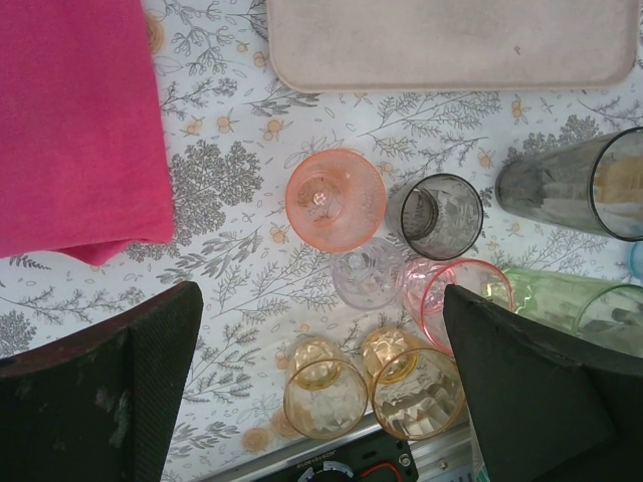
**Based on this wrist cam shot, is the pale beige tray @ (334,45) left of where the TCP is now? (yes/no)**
No.

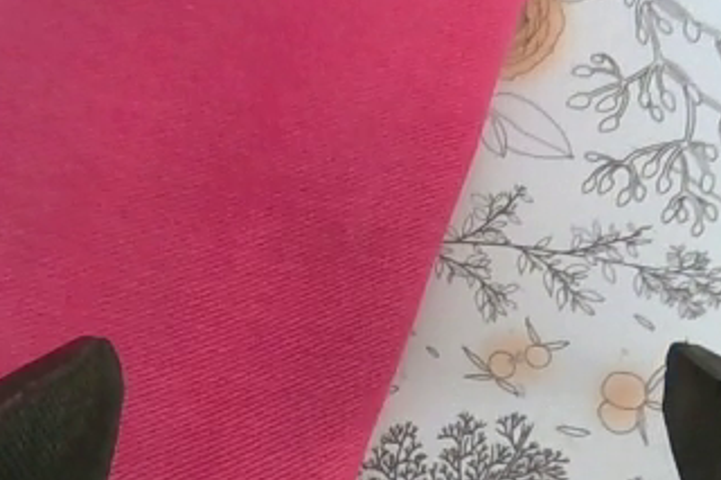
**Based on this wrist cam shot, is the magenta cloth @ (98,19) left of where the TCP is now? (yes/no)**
Yes.

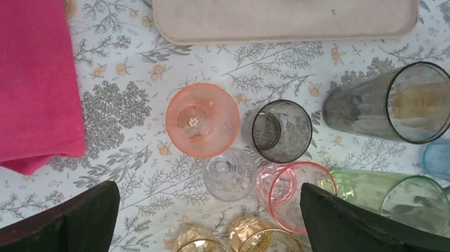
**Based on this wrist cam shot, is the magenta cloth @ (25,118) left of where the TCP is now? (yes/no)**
Yes.

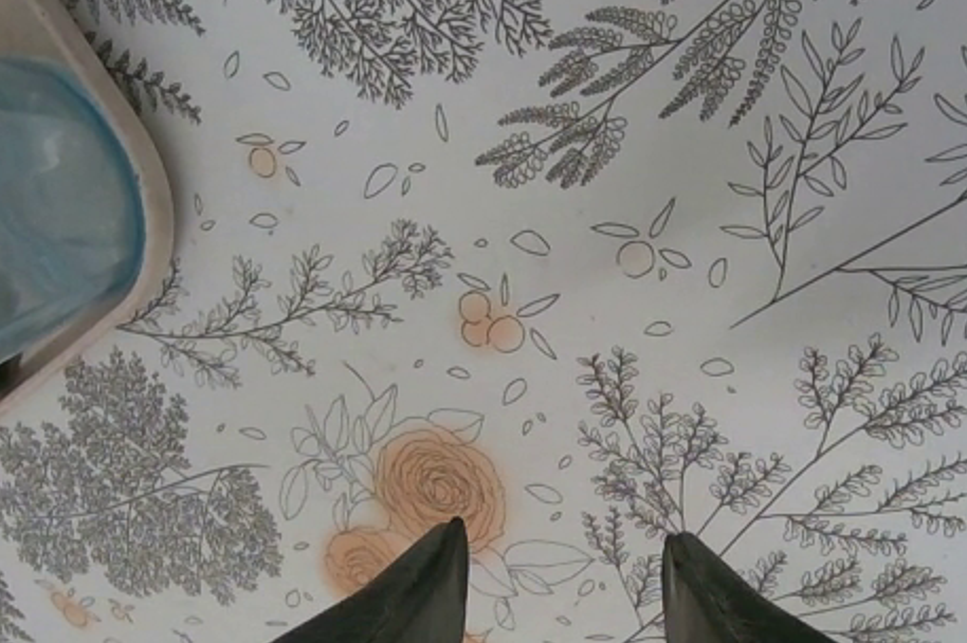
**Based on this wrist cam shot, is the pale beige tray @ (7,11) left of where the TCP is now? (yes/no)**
Yes.

